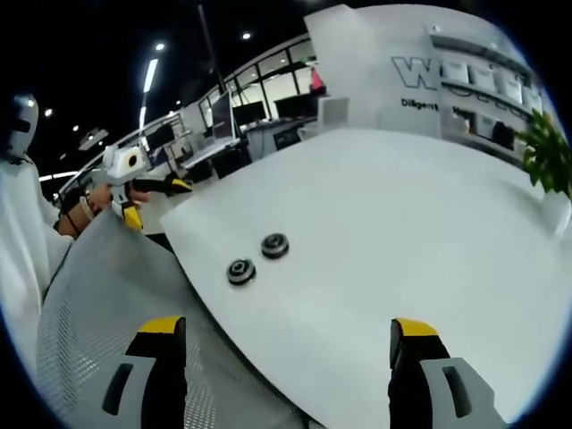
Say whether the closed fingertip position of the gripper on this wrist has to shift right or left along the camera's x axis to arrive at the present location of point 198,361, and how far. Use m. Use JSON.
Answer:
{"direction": "left", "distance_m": 0.106}

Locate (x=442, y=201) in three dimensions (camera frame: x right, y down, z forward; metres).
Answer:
(0.330, -0.054, 0.303)

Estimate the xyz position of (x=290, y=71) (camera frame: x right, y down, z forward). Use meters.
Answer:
(0.023, -2.898, 2.655)

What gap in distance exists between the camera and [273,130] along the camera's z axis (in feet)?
6.638

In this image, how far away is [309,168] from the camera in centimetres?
57.0

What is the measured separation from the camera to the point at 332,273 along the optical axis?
0.242m

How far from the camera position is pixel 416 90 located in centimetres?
150.8

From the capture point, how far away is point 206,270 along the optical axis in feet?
0.969

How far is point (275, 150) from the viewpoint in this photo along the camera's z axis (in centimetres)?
216.4

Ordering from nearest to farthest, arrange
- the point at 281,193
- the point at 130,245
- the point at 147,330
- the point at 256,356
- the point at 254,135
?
the point at 147,330
the point at 256,356
the point at 130,245
the point at 281,193
the point at 254,135

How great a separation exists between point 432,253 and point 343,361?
0.646 ft

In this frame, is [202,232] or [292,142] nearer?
[202,232]

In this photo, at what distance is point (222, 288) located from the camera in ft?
0.847

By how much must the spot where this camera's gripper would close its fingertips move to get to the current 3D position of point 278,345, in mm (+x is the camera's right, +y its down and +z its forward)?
(-15, 67, 51)

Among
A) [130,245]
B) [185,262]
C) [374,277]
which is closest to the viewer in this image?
[374,277]

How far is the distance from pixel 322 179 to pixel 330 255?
0.907 feet

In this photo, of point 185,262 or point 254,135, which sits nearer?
point 185,262

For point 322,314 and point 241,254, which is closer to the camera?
point 322,314

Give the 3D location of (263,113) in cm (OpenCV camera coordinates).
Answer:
(-39.6, -174.8, 253.2)

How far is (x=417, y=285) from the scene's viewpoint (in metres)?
0.189

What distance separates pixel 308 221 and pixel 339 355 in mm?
239

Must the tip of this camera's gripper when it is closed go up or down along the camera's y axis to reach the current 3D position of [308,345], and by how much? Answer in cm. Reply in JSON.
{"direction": "down", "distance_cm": 6.3}

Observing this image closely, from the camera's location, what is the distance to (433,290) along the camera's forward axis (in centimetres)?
17.6

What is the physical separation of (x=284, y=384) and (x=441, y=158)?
0.770m

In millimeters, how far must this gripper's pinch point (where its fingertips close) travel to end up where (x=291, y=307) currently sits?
95

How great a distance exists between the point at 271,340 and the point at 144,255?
0.909 ft

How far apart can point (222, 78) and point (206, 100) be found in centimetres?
458.4
